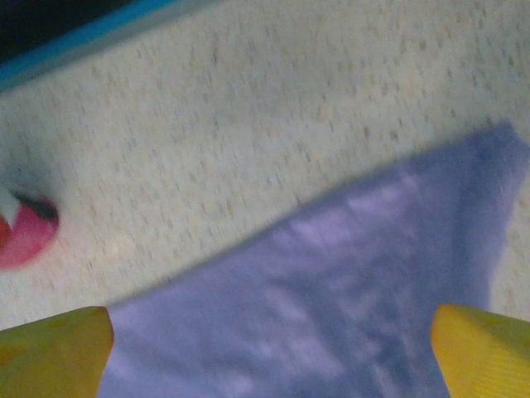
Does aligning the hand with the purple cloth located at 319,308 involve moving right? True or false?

true

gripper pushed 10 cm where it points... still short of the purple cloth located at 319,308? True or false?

false

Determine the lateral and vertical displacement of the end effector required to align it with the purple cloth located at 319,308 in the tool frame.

right 2.7 cm, down 5.7 cm

